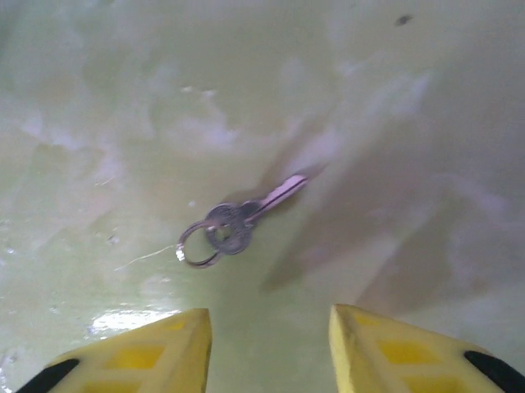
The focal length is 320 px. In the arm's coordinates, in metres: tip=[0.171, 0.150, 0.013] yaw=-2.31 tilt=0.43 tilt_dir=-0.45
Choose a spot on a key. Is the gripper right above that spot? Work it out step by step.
Key: at (238, 225)
Where the gripper would land: (272, 315)
Offset right in the picture ≈ -0.009 m
Offset up in the picture ≈ 0.028 m
Picture right, in the arm's axes = (cos(yaw), sin(yaw)) = (cos(-2.31), sin(-2.31)) = (-0.674, -0.739)
Picture up, in the arm's axes = (-sin(yaw), cos(yaw)) = (0.739, -0.674)
Move = offset right × picture right + offset up × picture up = -0.009 × (-0.674, -0.739) + 0.028 × (0.739, -0.674) = (0.027, -0.012) m
New position = tip + move = (0.171, 0.150) + (0.027, -0.012) = (0.198, 0.138) m
Length of the move = √(0.027² + (-0.012)²) = 0.030 m
Lined up (within 0.02 m)? 0.030 ≥ 0.02, so no
